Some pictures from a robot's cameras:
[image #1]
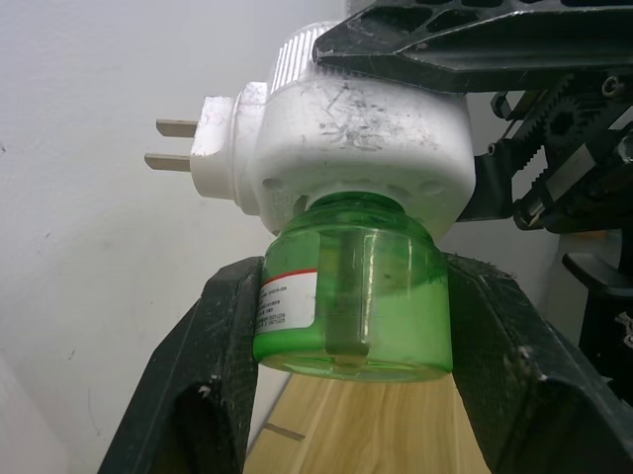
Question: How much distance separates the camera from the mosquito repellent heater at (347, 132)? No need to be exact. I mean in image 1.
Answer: ~7 cm.

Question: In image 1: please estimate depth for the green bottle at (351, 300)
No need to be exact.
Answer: ~7 cm.

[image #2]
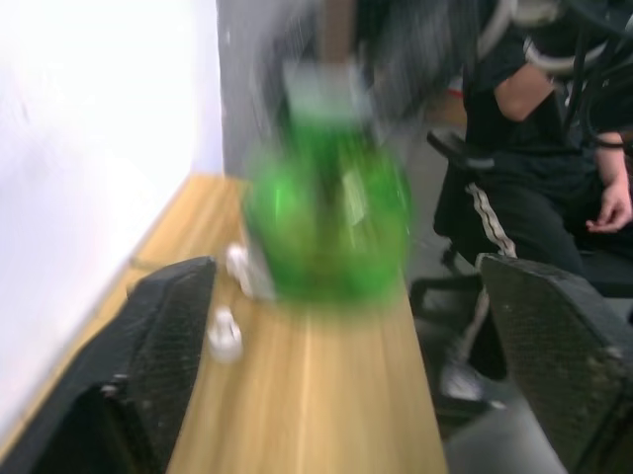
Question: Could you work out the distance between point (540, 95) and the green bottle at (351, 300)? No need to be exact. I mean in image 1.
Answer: ~8 cm.

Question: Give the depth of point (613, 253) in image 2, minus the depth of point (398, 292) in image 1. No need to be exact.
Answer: 83 cm.

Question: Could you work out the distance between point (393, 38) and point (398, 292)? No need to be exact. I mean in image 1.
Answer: ~5 cm.

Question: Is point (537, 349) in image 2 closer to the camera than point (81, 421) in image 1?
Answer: Yes.

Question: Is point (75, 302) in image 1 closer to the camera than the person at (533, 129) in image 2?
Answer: Yes.

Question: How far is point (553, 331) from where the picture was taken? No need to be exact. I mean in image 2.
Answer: ~7 cm.

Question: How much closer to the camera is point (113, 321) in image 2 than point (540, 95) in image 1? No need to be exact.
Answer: 3 cm.

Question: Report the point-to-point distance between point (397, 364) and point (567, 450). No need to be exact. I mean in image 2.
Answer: ~28 cm.

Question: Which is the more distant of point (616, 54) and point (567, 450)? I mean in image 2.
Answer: Point (616, 54).

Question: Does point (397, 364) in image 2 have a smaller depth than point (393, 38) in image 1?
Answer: No.

